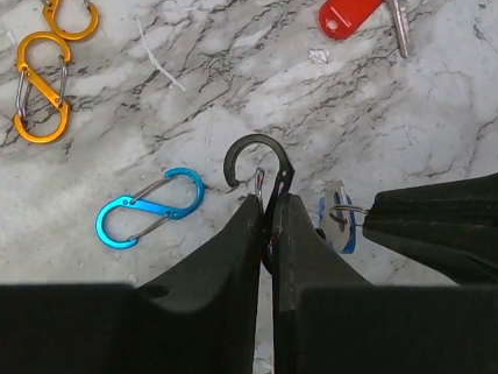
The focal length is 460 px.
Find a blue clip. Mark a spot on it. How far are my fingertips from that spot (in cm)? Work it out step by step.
Where the fingertips would meet: at (270, 205), depth ≈ 14.9 cm
Blue clip: at (168, 212), depth ≈ 21.0 cm
Ahead = object depth − fingertip depth = 21.0 − 14.9 = 6.1 cm
Right of the fingertips ≈ -5.0 cm
Down from the fingertips ≈ 1.1 cm
Distance = √(ahead² + right² + down²) = √(6.1² + (-5.0)² + 1.1²) = 8.0 cm
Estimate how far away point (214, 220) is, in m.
0.220
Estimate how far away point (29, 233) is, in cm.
20.1
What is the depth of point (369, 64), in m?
0.247
